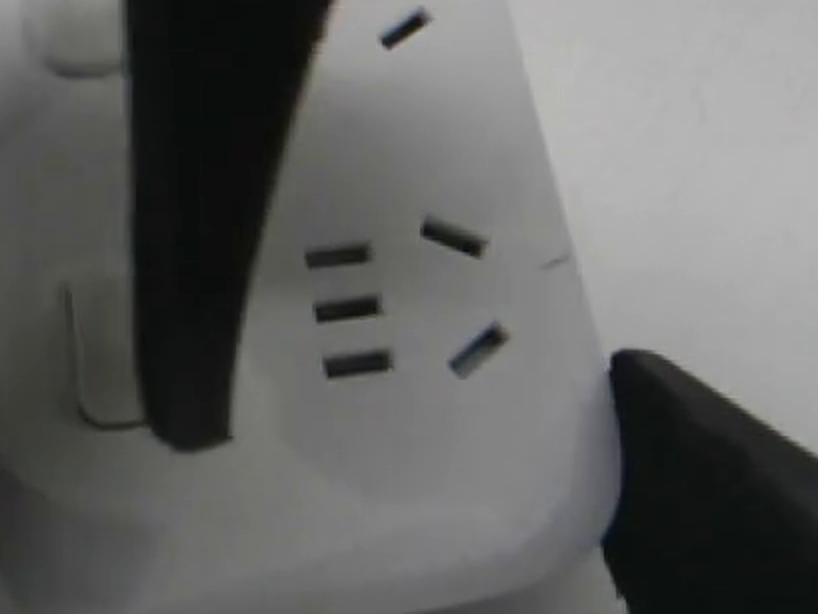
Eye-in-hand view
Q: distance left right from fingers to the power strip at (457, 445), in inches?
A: It's 0.6 in right.
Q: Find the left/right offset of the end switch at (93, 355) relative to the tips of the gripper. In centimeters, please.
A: It's 2.2 cm left.
